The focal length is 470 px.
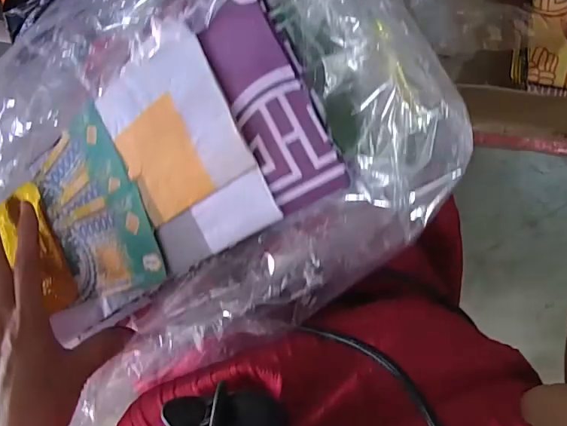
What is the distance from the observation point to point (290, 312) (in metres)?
0.26

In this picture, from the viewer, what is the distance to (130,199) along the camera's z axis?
0.29 meters

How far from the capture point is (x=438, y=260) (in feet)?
1.49

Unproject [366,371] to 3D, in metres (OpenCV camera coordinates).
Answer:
(0.039, 0.078, 0.218)

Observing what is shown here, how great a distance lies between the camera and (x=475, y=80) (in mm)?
716

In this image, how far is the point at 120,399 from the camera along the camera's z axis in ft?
0.87

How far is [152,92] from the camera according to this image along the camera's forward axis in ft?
0.85

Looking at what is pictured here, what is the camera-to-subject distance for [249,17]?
0.731ft

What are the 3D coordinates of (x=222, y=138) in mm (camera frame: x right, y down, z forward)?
(-34, -39, 246)

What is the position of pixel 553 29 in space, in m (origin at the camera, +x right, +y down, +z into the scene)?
(0.386, -0.290, 0.576)

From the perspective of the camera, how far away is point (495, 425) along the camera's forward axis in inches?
6.70

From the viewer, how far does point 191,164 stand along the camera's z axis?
25.9 centimetres
